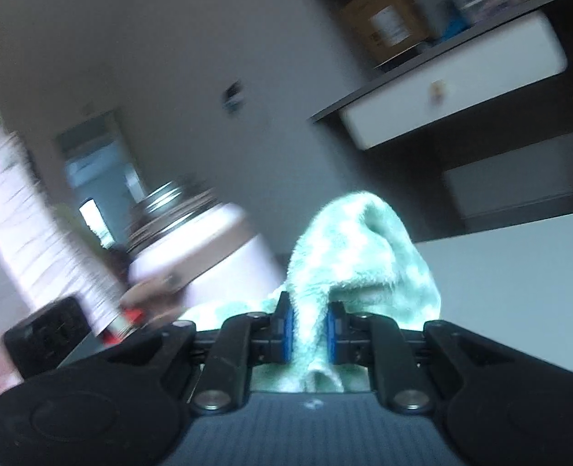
The camera is separated from the surface at (287, 111) by 1.73 m.
Of the surface at (343, 228) and the surface at (465, 233), the camera is farther from the surface at (465, 233).
Comparing the surface at (106, 136) with the surface at (64, 41), the nearer to the camera is the surface at (64, 41).
distance from the surface at (285, 120) to the surface at (64, 41) is roughly 2.61 m
